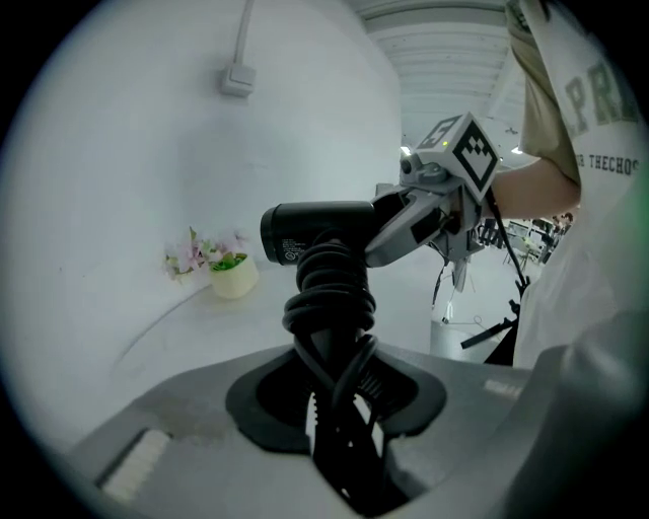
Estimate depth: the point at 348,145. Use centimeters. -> About 71.0 cm from the camera.
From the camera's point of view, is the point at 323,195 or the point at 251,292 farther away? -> The point at 323,195 sits farther back.
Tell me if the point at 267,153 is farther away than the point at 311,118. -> No
